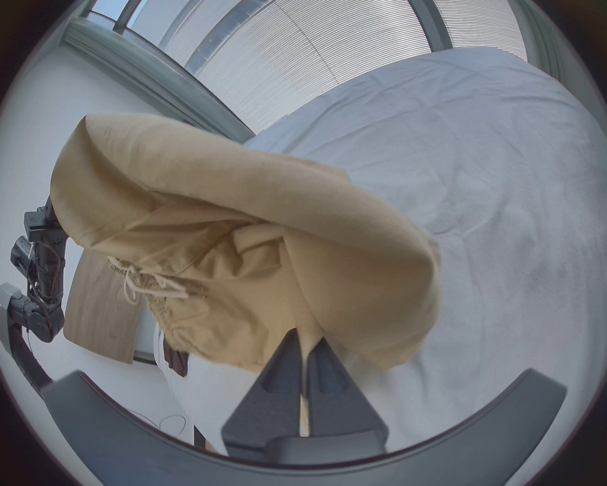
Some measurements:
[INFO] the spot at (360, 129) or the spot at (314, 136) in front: spot at (360, 129)
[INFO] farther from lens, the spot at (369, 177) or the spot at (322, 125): spot at (322, 125)
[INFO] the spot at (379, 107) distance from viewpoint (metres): 0.332
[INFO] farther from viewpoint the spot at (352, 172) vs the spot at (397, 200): spot at (352, 172)
